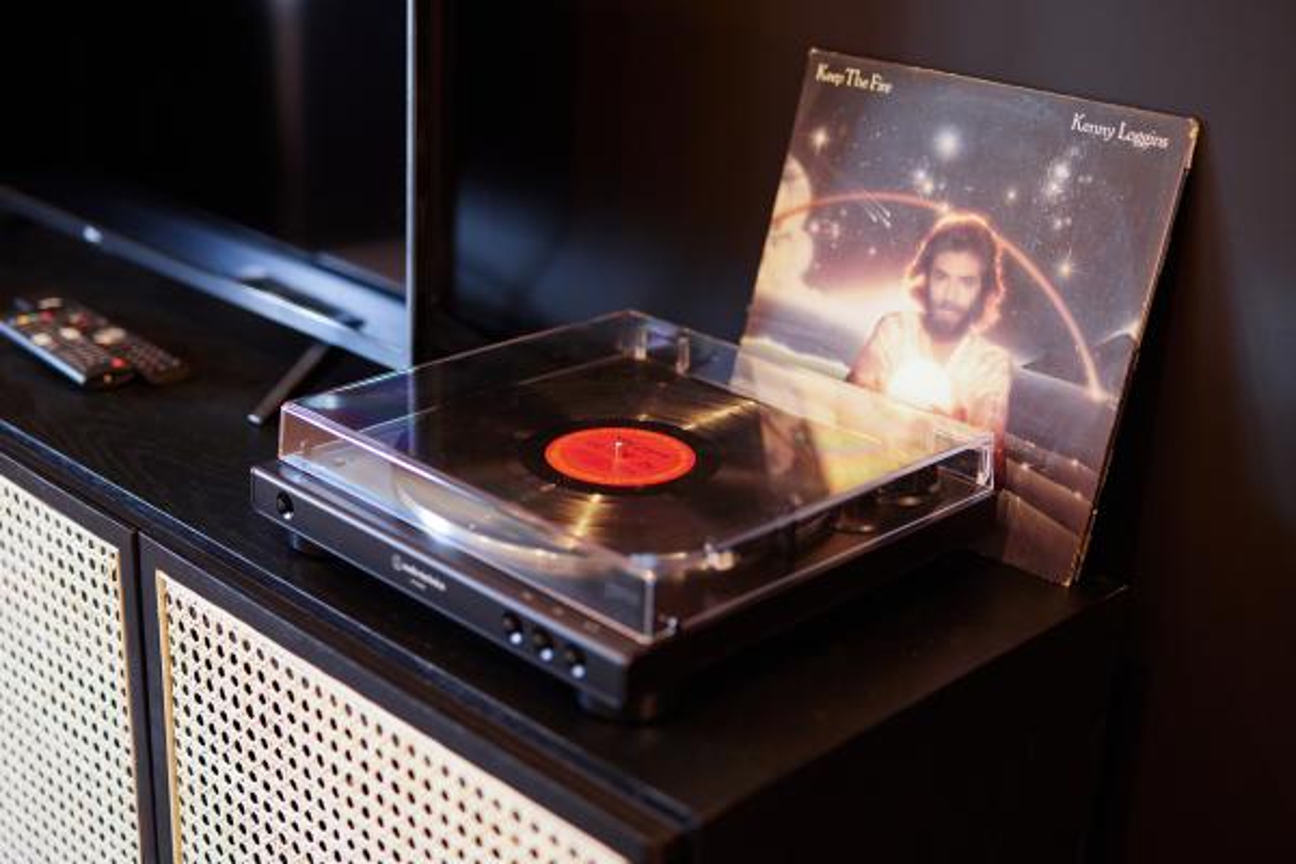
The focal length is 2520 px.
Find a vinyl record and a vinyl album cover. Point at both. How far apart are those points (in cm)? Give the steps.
Vinyl record: pixel (608, 465), depth ≈ 167.6 cm
Vinyl album cover: pixel (977, 268), depth ≈ 177.4 cm
Offset across the image ≈ 29.3 cm
Depth offset = 177.4 − 167.6 = 9.8 cm
Total distance = √(offset across the image² + depth offset²) = √(29.3² + 9.8²) = 30.9 cm
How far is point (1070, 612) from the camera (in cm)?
168.1
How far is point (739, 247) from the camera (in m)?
1.95
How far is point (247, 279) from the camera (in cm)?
206.6
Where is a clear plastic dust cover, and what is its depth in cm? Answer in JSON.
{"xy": [636, 467], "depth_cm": 167.4}
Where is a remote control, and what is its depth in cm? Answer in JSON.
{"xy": [141, 355], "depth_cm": 205.0}
